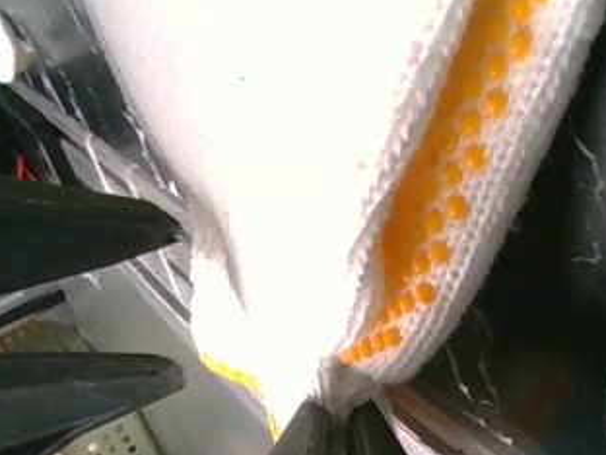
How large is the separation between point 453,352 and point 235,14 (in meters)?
0.073

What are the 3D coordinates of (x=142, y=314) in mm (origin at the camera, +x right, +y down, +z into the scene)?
(-92, 50, 443)

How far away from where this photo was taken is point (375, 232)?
0.101m

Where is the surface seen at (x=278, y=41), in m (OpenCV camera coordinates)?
(-0.003, -0.024, 0.103)

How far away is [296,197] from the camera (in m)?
0.110

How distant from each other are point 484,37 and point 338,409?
0.236 ft

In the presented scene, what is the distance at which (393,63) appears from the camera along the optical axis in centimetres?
8.5

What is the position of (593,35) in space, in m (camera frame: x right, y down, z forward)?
(0.030, -0.020, 0.079)

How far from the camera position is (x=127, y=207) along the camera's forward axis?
172mm

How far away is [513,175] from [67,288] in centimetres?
73.6

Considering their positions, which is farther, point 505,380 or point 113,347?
point 113,347

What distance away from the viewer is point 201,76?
0.132 metres

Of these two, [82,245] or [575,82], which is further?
[82,245]

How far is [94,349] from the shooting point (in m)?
0.876

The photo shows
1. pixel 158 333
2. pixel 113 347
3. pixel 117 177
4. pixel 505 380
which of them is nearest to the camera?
pixel 505 380

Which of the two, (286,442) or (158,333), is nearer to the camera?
(286,442)

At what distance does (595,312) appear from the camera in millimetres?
102

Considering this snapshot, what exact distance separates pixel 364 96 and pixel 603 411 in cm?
6.1

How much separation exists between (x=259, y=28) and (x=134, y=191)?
0.212 meters

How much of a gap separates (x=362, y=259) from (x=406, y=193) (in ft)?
0.038

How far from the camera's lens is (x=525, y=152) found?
0.087 meters

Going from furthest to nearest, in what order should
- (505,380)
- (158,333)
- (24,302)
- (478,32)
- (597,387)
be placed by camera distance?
(24,302), (158,333), (505,380), (597,387), (478,32)

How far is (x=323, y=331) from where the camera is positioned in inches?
4.63
